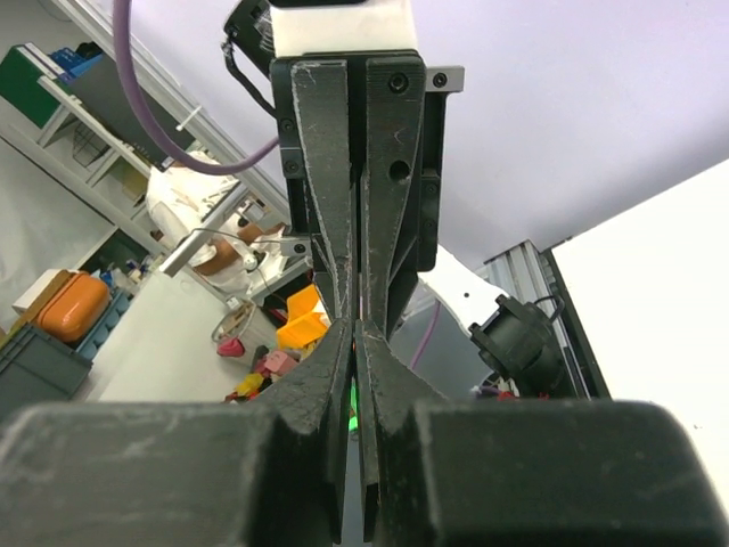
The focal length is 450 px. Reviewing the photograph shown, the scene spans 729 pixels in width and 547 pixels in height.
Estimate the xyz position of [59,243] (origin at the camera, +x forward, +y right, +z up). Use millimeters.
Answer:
(2499, -1703, 161)

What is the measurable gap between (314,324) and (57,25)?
272.1cm

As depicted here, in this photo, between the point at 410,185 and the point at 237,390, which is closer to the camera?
the point at 410,185

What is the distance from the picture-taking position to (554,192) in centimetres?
74.1

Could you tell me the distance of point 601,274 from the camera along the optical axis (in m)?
0.649

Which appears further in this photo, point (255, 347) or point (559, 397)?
point (255, 347)

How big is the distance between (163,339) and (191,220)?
135.0 centimetres

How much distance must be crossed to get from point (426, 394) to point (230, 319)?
2.911m

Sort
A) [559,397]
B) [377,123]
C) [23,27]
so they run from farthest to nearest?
[23,27] → [559,397] → [377,123]

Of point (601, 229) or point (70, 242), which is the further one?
point (70, 242)

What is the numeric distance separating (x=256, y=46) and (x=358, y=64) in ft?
0.314

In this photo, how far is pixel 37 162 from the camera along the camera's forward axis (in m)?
2.513

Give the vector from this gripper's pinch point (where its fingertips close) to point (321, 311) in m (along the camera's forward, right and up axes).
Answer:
(0.839, -0.086, -0.068)

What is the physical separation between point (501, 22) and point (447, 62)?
0.085m

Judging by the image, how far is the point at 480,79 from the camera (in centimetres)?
64.3

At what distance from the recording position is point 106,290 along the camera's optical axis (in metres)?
2.335

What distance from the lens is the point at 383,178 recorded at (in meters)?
0.170

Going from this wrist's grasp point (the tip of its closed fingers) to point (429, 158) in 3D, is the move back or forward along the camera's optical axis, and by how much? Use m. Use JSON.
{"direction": "forward", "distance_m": 0.052}

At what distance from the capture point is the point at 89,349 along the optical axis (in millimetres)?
2198

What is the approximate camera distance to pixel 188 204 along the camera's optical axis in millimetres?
1433

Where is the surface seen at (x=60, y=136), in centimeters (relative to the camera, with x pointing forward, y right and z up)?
(256.1, -174.0, 78.4)

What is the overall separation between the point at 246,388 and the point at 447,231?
6.628 ft

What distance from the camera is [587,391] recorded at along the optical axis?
55.1 cm

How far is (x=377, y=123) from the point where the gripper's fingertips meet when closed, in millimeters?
77

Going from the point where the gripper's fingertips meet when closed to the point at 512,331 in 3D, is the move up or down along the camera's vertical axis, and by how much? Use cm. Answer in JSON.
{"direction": "down", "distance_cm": 4.9}

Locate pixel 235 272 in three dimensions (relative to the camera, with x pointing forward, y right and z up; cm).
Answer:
(151.6, -42.9, -0.3)

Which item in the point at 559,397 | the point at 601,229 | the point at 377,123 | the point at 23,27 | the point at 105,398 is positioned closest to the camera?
the point at 377,123
